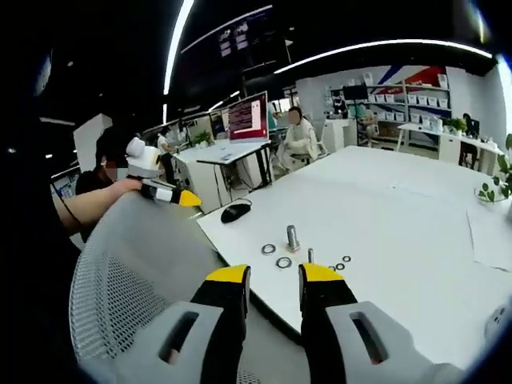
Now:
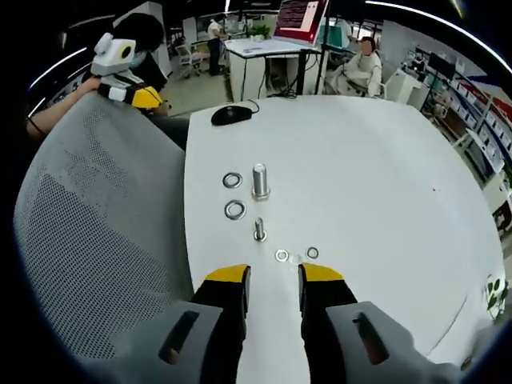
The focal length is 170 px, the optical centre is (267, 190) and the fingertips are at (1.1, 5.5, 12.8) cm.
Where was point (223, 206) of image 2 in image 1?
[275, 264]
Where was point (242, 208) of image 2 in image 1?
[288, 259]
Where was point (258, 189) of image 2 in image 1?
[292, 243]
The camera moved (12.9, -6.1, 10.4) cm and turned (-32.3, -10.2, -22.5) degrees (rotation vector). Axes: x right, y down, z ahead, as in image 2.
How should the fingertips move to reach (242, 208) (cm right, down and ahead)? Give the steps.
In image 1: (288, 259)
Lens distortion: small
With the camera's turn undone = (288, 259) rotated by (32.3, 10.2, 22.5) degrees = (308, 171)
Shift in x = 308 - 242 = 66 px
Pixels from centre = 308 - 267 = 41 px
Depth = (focal length * move right - pixels from centre * move ahead) / shift = (170 * 12.9 - 41 * 10.4) / 66 = (2193 - 426.4) / 66 = 1766.6 / 66 = 26.8 cm
Right of the camera ~ -4.1 cm
Down from the camera ~ 2.9 cm
Offset = (right, down, depth) - fingertips = (-4.1, 2.9, 26.8) - (1.1, 5.5, 12.8) = (-5.2, -2.6, 14.0) cm
Is that point where the fingertips would close? no
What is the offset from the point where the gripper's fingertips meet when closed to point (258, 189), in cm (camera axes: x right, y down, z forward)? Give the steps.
In image 1: (292, 243)
Lens distortion: small
With the camera's turn undone = (292, 243) rotated by (32.3, 10.2, 22.5) degrees = (319, 159)
Shift in x = 319 - 258 = 61 px
Pixels from centre = 319 - 267 = 52 px
Depth = (focal length * move right - pixels from centre * move ahead) / shift = (170 * 12.9 - 52 * 10.4) / 61 = (2193 - 540.8) / 61 = 1652.2 / 61 = 27.1 cm
Right of the camera = (x - centre x) * depth / focal length = (258 - 267) * 27.1 / 170 = -1.4 cm
Down from the camera = (y - centre y) * depth / focal length = (189 - 190) * 27.1 / 170 = -0.2 cm
Offset = (right, down, depth) - fingertips = (-1.4, -0.2, 27.1) - (1.1, 5.5, 12.8) = (-2.5, -5.7, 14.3) cm
Is that point where the fingertips would close? no
